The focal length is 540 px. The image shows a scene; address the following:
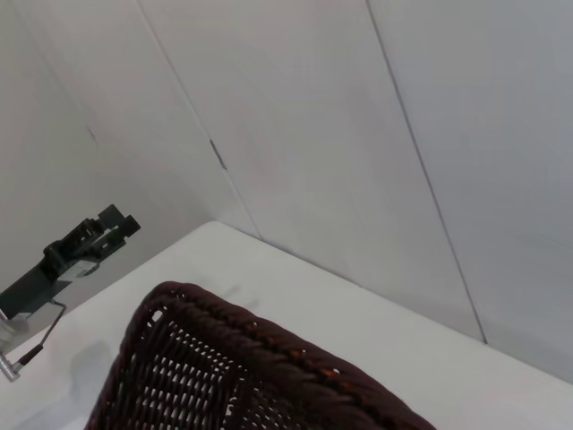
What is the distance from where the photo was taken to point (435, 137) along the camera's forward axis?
37.0 centimetres

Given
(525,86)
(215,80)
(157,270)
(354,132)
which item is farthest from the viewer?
(157,270)

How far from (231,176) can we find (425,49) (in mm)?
473

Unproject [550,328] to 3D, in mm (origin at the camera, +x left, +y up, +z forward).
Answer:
(-184, -80, 391)

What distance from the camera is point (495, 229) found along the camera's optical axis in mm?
375

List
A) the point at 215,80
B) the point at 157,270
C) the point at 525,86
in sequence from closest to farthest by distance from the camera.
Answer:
1. the point at 525,86
2. the point at 215,80
3. the point at 157,270

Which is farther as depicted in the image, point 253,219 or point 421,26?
point 253,219

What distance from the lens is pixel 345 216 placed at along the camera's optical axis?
557 mm

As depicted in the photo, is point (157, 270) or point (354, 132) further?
point (157, 270)

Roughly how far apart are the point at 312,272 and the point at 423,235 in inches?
10.97

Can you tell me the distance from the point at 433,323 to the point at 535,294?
0.16 meters

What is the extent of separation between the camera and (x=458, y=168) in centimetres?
37.0

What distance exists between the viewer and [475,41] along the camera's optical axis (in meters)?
0.30

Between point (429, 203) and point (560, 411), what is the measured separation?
0.581 feet

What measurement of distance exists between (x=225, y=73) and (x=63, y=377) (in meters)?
0.48

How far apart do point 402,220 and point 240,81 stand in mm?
231

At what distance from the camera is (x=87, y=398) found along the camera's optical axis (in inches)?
27.17

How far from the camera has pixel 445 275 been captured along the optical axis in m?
0.46

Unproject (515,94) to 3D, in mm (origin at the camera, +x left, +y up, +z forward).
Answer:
(-122, 67, 299)

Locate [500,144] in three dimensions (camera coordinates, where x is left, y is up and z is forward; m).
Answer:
(-0.125, 0.043, 0.327)

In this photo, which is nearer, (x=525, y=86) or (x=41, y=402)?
(x=525, y=86)

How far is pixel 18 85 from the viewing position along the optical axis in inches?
47.00

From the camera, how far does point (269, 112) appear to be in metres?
0.55
